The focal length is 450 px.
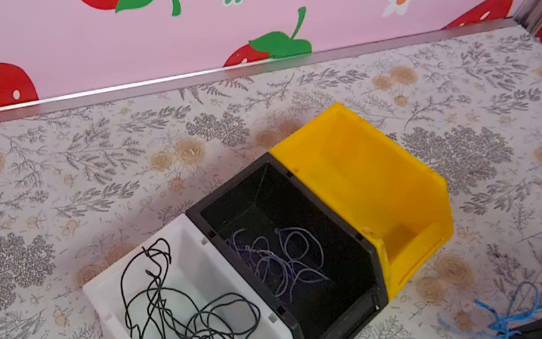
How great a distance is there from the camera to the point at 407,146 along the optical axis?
67.1 cm

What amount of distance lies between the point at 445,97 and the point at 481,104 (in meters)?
0.049

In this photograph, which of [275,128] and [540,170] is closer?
[275,128]

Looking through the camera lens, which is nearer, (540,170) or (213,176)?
(213,176)

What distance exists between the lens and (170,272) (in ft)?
1.548

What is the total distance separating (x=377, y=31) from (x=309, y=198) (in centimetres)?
42.7

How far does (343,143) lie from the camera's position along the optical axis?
0.587m

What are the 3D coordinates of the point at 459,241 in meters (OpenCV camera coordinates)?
(0.206, 0.079, 0.595)

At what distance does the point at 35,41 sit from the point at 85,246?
10.46 inches

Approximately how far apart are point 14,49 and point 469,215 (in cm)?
60.2

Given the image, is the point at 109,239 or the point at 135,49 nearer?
the point at 109,239

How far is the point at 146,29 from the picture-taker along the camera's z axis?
23.77 inches

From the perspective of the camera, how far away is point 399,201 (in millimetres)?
576

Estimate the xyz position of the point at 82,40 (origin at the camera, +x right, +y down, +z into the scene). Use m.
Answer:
(-0.254, -0.163, 0.567)

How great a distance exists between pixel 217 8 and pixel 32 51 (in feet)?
0.855

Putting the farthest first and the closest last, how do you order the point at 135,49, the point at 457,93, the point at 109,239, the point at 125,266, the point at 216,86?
the point at 457,93 > the point at 216,86 > the point at 135,49 > the point at 109,239 > the point at 125,266

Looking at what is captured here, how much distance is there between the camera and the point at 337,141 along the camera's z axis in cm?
59.0

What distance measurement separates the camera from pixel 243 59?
724 mm

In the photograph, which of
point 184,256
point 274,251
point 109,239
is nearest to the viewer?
point 184,256

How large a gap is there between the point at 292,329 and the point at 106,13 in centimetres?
42.4

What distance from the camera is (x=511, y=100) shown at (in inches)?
30.27

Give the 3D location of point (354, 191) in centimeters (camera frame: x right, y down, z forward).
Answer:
(9.4, 2.7, 60.0)

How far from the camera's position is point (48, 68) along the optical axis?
22.44 inches
